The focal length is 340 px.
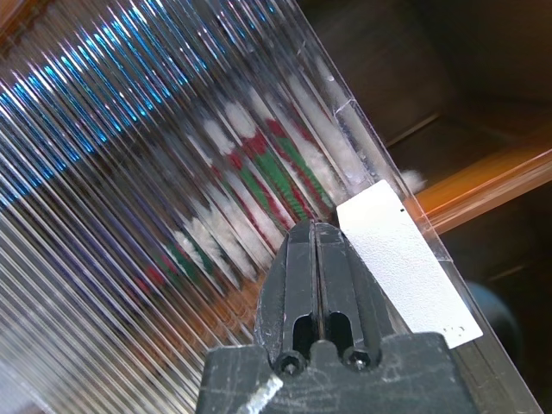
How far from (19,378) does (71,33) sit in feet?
0.624

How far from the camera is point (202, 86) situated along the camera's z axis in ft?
0.410

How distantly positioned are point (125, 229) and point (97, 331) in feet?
0.179

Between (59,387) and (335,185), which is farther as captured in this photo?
(59,387)

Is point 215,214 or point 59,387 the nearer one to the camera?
point 215,214

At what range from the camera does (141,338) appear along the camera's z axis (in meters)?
0.167

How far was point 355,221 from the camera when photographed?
0.359 ft

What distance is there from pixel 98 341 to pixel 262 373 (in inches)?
5.26

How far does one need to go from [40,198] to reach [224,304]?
0.095 meters

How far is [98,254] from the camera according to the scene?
0.147 meters

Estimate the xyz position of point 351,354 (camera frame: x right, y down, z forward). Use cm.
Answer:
(1.5, 2.8, 6.2)

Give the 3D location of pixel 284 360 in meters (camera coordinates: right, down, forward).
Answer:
(0.002, 0.029, 0.061)

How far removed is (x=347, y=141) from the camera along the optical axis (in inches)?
4.42

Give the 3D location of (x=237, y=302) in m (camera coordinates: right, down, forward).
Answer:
(-0.014, 0.040, 0.138)

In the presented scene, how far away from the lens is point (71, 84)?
0.129 m

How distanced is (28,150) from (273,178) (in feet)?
0.352

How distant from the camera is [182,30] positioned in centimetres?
11.9

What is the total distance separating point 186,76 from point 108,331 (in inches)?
4.86

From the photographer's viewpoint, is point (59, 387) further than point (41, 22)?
Yes

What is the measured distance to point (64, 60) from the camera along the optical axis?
127mm

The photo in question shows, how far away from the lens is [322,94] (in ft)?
0.392
